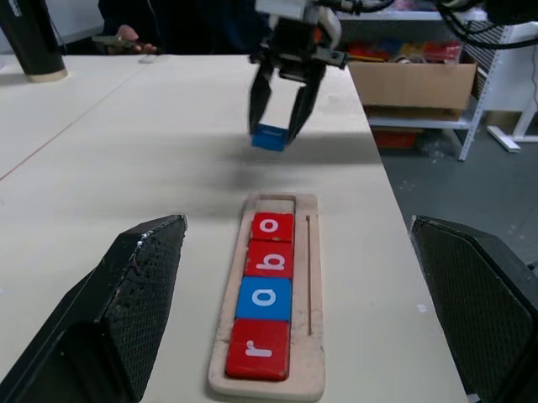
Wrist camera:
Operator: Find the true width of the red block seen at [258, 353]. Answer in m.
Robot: Something like 0.032 m.
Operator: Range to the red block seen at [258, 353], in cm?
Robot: Around 17.4 cm.
